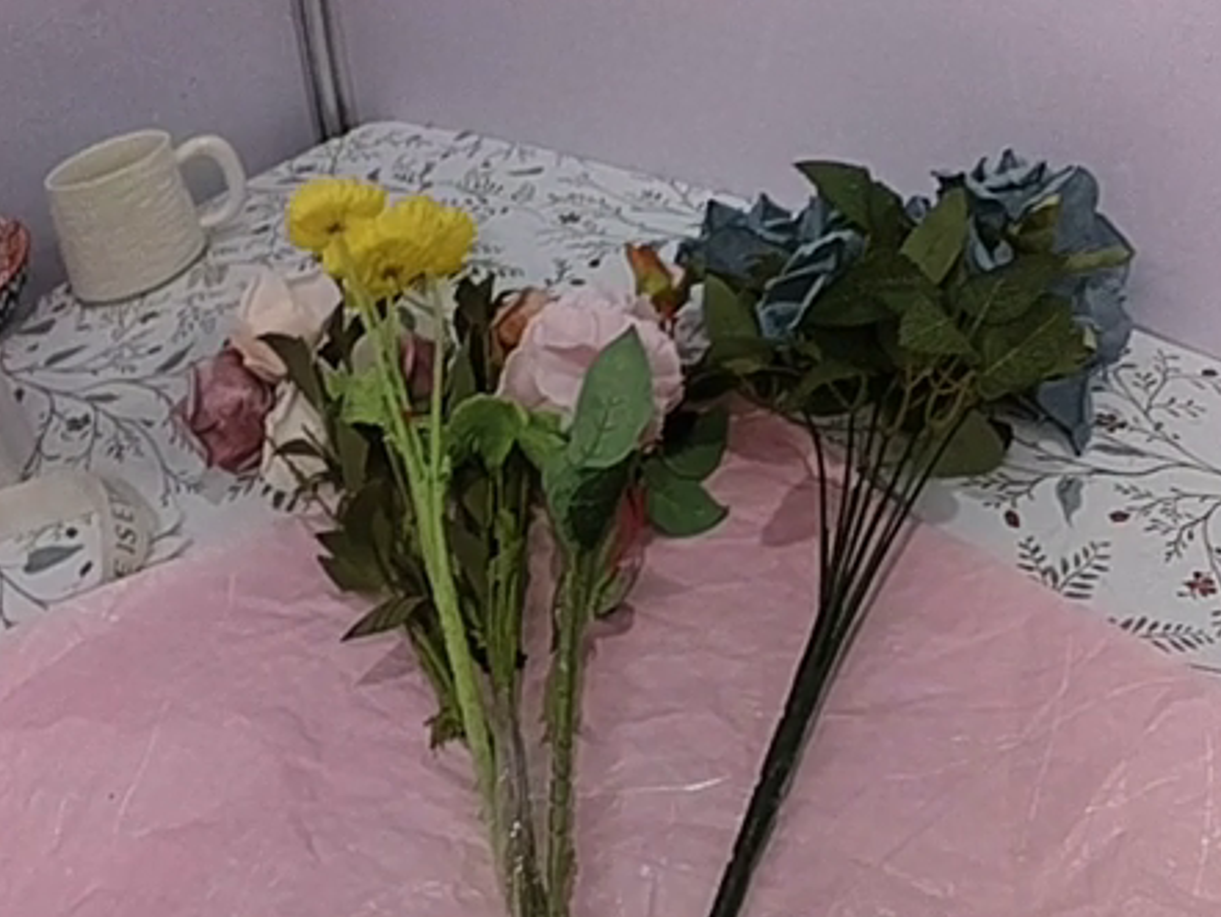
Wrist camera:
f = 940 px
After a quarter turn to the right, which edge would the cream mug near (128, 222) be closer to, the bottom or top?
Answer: top
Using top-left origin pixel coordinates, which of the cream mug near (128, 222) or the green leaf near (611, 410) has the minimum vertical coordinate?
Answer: the cream mug
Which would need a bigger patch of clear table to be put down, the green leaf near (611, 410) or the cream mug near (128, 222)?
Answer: the cream mug
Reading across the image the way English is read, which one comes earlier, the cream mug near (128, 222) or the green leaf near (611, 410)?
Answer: the cream mug
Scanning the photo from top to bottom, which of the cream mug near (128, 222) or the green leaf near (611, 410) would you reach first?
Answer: the cream mug
